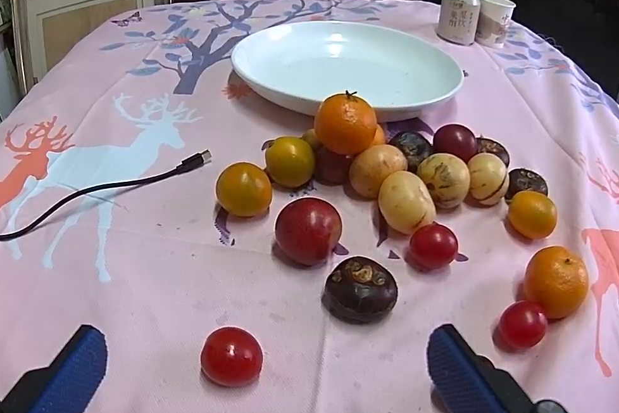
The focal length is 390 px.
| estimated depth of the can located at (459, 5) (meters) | 0.482 |
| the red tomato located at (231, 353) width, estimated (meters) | 0.030 |
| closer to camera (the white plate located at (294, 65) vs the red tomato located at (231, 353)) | red tomato |
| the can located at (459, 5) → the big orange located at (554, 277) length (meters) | 0.491 |
